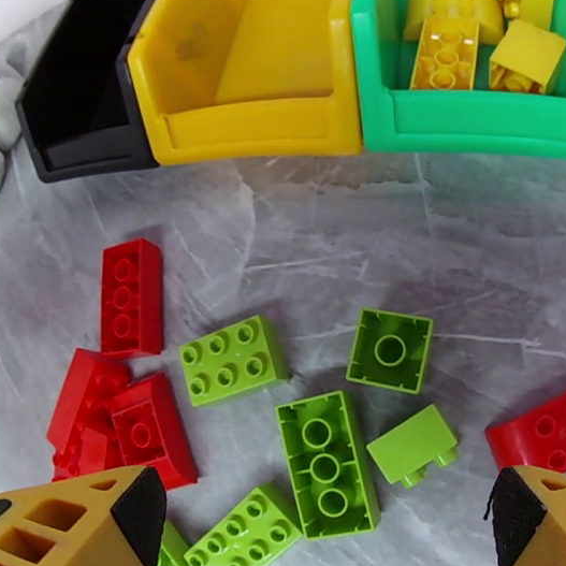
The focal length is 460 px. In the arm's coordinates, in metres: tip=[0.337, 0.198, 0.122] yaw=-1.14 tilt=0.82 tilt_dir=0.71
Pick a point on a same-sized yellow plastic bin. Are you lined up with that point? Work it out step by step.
Same-sized yellow plastic bin: pixel (242, 55)
Where the gripper would land if it went straight down: (392, 455)
Gap right in the picture ≈ -0.093 m
Gap up in the picture ≈ 0.246 m
Picture right, in the arm's axes = (cos(yaw), sin(yaw)) = (cos(-1.14), sin(-1.14)) = (0.418, -0.909)
Picture up, in the arm's axes = (-sin(yaw), cos(yaw)) = (0.909, 0.418)
Move = gap right × picture right + gap up × picture up = -0.093 × (0.418, -0.909) + 0.246 × (0.909, 0.418) = (0.185, 0.187) m
Goal = tip + move = (0.337, 0.198) + (0.185, 0.187) = (0.522, 0.385) m
Length of the move = √(0.185² + 0.187²) = 0.263 m
Lined up (within 0.02 m)? 0.263 ≥ 0.02, so no
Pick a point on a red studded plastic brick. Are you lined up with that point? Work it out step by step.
Red studded plastic brick: pixel (561, 434)
Where the gripper would land if it went straight down: (392, 455)
Gap right in the picture ≈ 0.070 m
Gap up in the picture ≈ 0.002 m
Picture right, in the arm's axes = (cos(yaw), sin(yaw)) = (cos(-1.14), sin(-1.14)) = (0.418, -0.909)
Picture up, in the arm's axes = (-sin(yaw), cos(yaw)) = (0.909, 0.418)
Move = gap right × picture right + gap up × picture up = 0.070 × (0.418, -0.909) + 0.002 × (0.909, 0.418) = (0.031, -0.063) m
Goal = tip + move = (0.337, 0.198) + (0.031, -0.063) = (0.368, 0.135) m
Length of the move = √(0.031² + (-0.063)²) = 0.070 m
Lined up (within 0.02 m)? 0.070 ≥ 0.02, so no
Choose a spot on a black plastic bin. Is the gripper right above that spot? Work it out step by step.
Black plastic bin: pixel (69, 93)
Where the gripper would land if it went straight down: (392, 455)
Gap right in the picture ≈ -0.227 m
Gap up in the picture ≈ 0.234 m
Picture right, in the arm's axes = (cos(yaw), sin(yaw)) = (cos(-1.14), sin(-1.14)) = (0.418, -0.909)
Picture up, in the arm's axes = (-sin(yaw), cos(yaw)) = (0.909, 0.418)
Move = gap right × picture right + gap up × picture up = -0.227 × (0.418, -0.909) + 0.234 × (0.909, 0.418) = (0.118, 0.304) m
Goal = tip + move = (0.337, 0.198) + (0.118, 0.304) = (0.455, 0.502) m
Length of the move = √(0.118² + 0.304²) = 0.326 m
Lined up (within 0.02 m)? 0.326 ≥ 0.02, so no
